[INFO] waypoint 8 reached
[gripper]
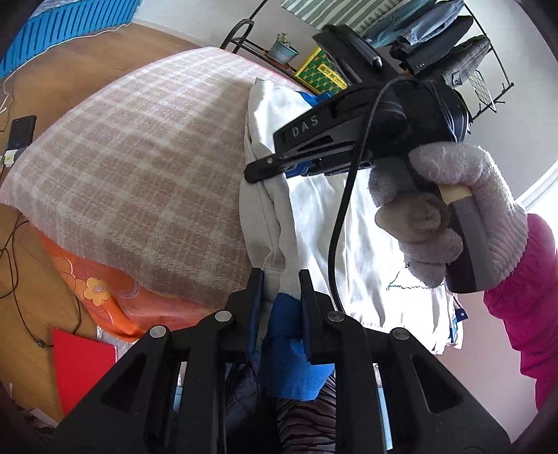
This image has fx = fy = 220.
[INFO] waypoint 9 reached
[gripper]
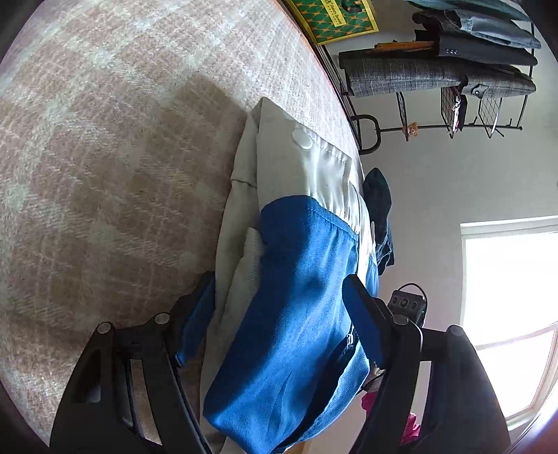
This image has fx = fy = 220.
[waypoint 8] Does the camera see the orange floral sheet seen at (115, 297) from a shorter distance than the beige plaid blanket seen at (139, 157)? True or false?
false
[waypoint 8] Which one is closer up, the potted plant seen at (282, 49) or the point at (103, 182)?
The point at (103, 182) is the nearer one.
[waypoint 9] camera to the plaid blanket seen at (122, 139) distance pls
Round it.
Its depth is about 8 centimeters.
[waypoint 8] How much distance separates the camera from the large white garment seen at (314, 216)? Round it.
I'd say 25 centimeters.
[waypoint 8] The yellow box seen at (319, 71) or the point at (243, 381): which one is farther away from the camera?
The yellow box seen at (319, 71) is deeper.
